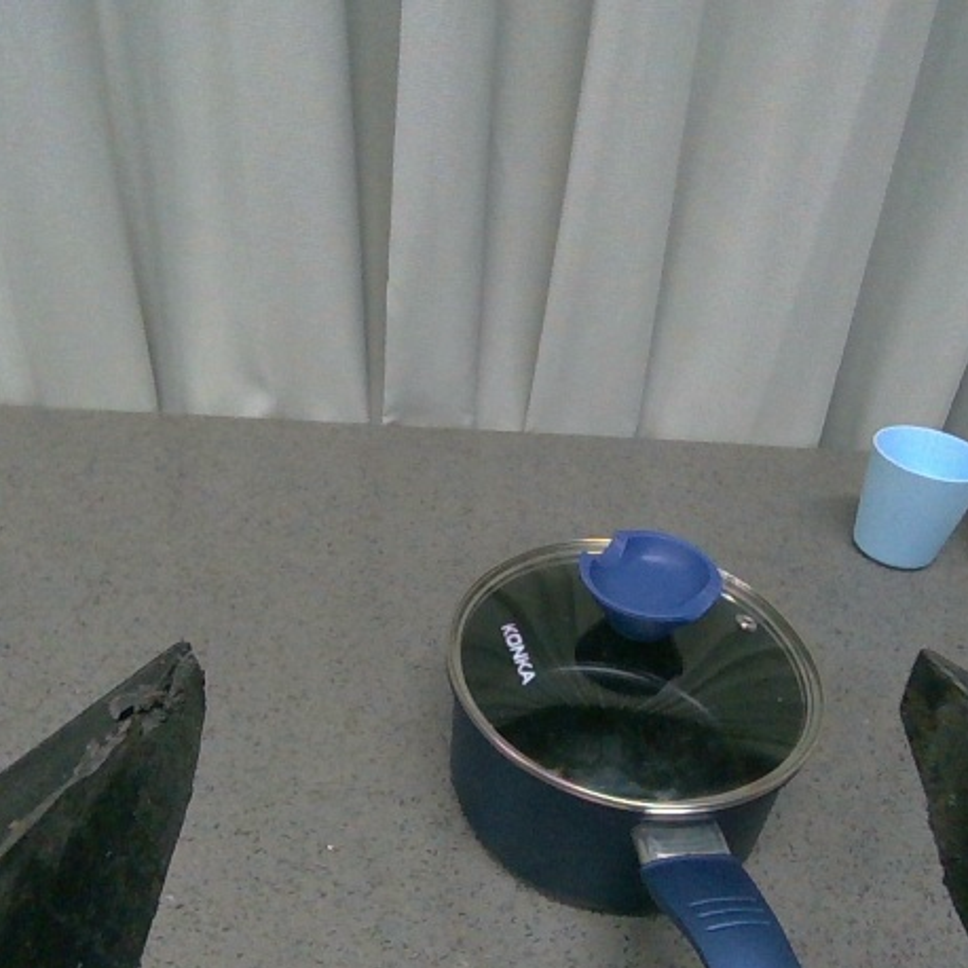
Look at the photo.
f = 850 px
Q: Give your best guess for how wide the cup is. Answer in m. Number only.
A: 0.069
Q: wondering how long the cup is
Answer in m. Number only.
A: 0.105
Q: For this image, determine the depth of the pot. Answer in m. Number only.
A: 0.331
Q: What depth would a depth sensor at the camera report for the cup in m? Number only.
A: 0.555
